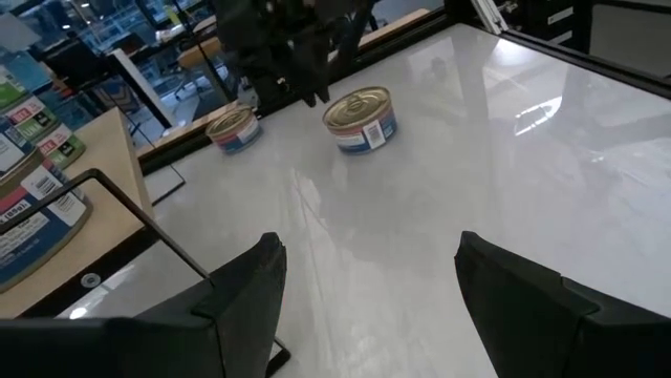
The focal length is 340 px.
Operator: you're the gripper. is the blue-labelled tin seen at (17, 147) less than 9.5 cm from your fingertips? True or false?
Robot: false
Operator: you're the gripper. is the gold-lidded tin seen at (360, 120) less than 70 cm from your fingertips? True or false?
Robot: true
